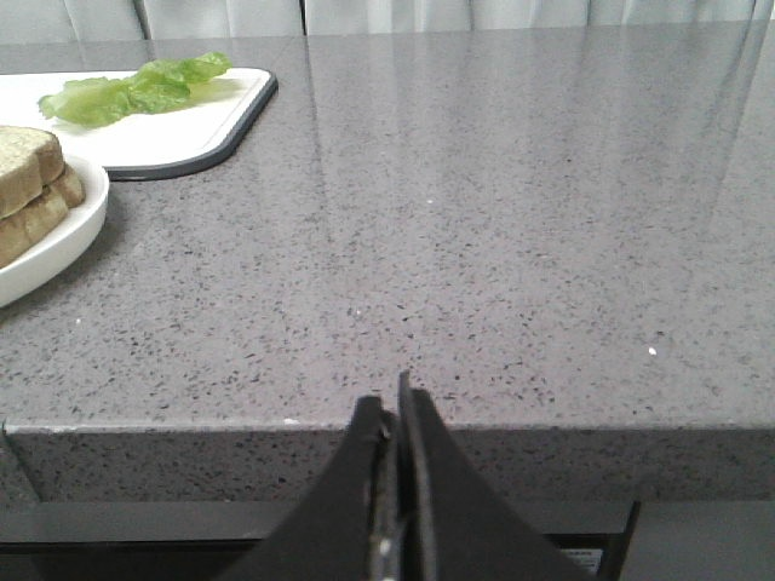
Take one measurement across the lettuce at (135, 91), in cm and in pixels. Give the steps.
Physical span ~ 14.1 cm
Opposite edges: (43, 114), (225, 70)
Apparent span = sqrt((225 - 43)**2 + (114 - 70)**2) = 187 px
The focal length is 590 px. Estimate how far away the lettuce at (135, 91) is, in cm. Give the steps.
Distance = focal length * physical span / apparent span = 590 * 14.1 / 187 = 44.5 cm
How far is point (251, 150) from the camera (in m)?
0.407
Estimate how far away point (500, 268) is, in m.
0.271
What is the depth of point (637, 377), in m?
0.209
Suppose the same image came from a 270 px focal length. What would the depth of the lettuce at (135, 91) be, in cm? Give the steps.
Distance = focal length * physical span / apparent span = 270 * 14.1 / 187 = 20.4 cm
